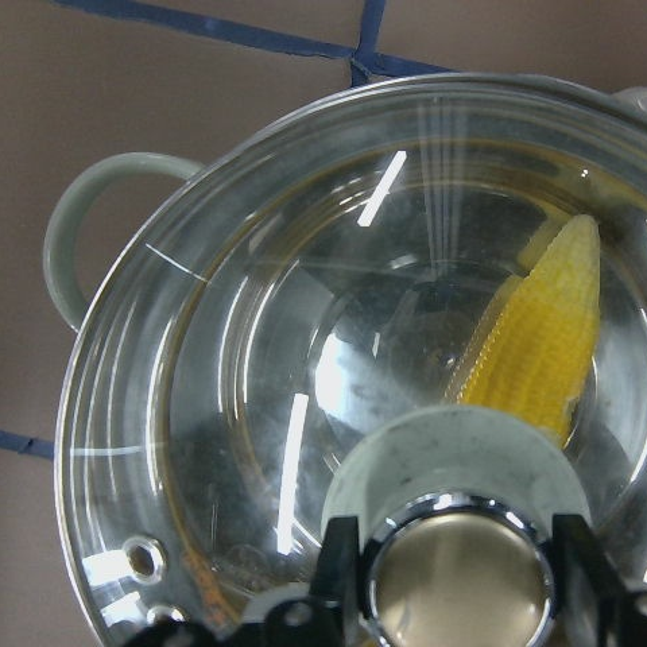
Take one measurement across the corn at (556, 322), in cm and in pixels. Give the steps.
Actual size ≈ 4.3 cm
Endpoints: (494, 296), (596, 339)
Size in the image = √((596 − 494)² + (339 − 296)²) = 111 px
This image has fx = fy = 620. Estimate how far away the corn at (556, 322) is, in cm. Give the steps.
Distance from the camera = focal length × actual size / size in the image = 620 × 4.3 / 111 = 24.0 cm
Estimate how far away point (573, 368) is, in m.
0.24
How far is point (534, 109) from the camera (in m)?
0.19
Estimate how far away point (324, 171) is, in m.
0.20
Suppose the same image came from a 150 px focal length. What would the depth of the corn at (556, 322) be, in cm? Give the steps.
Distance from the camera = focal length × actual size / size in the image = 150 × 4.3 / 111 = 5.8 cm
